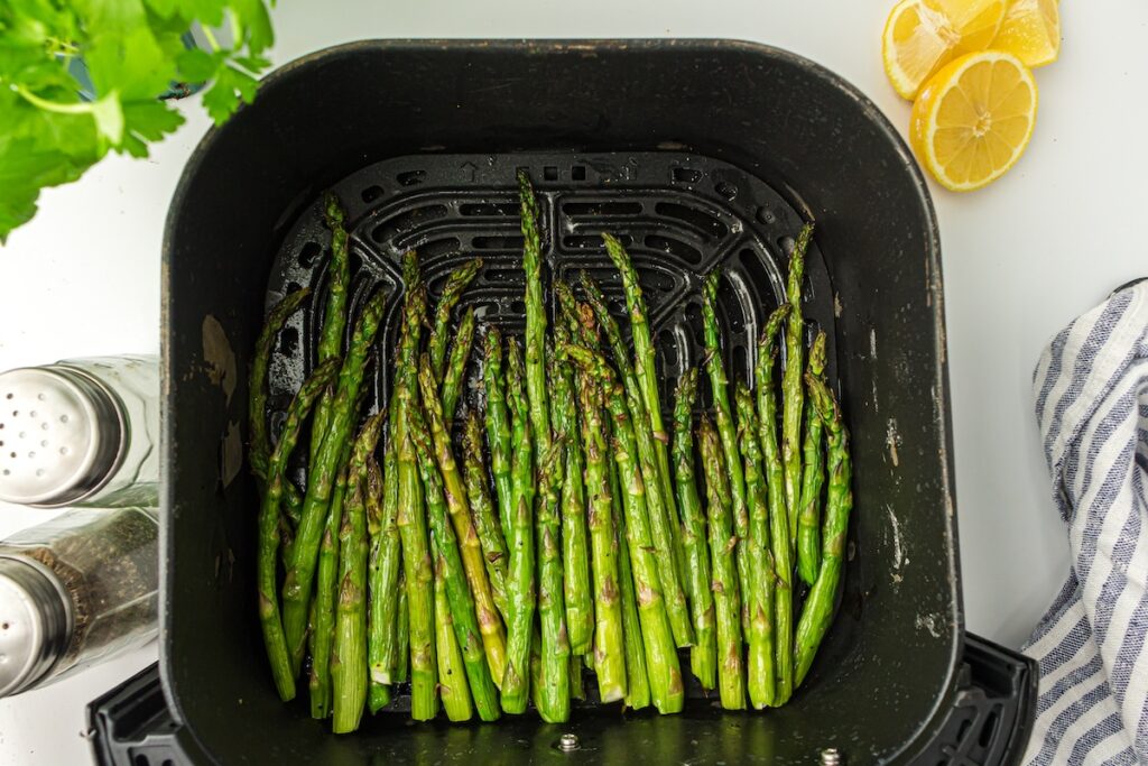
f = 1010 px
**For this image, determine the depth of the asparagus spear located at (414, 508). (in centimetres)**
35.4

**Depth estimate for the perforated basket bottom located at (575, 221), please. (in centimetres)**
38.1

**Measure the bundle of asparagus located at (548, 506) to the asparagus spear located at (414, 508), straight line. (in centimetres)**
4.7

